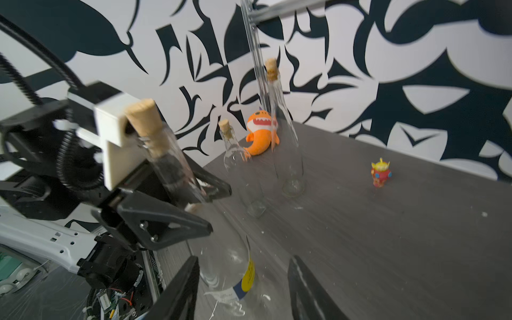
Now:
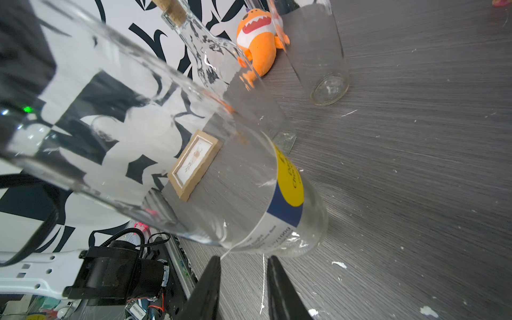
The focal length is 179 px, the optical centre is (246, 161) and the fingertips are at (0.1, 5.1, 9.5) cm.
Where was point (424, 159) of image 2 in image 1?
[324, 251]
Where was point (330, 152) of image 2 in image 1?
[281, 227]
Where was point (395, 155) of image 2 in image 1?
[313, 244]
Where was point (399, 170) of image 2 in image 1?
[312, 253]
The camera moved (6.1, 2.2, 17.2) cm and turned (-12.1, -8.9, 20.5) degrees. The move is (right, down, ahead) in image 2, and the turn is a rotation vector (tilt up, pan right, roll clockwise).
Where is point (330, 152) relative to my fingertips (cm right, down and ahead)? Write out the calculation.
Same point in image 1: (281, 227)
Lens distortion: small, but non-square pixels can throw off triangulation
Depth ~ 28.1 cm
Right of the camera = (x - centre x) * depth / focal length = (330 - 246) * 28.1 / 179 = 13.2 cm
Down from the camera = (y - centre y) * depth / focal length = (152 - 161) * 28.1 / 179 = -1.4 cm
Offset = (right, down, depth) - fingertips = (13.2, -1.4, 28.1) - (0.1, 5.1, 9.5) = (13.1, -6.5, 18.6) cm
Between the fingers? no
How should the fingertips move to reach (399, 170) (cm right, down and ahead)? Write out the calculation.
Same point in image 1: (312, 253)
Lens distortion: small, but non-square pixels can throw off triangulation
Depth ~ 21.7 cm
Right of the camera = (x - centre x) * depth / focal length = (399 - 246) * 21.7 / 179 = 18.5 cm
Down from the camera = (y - centre y) * depth / focal length = (170 - 161) * 21.7 / 179 = 1.1 cm
Offset = (right, down, depth) - fingertips = (18.5, 1.1, 21.7) - (0.1, 5.1, 9.5) = (18.4, -4.0, 12.2) cm
Between the fingers? no
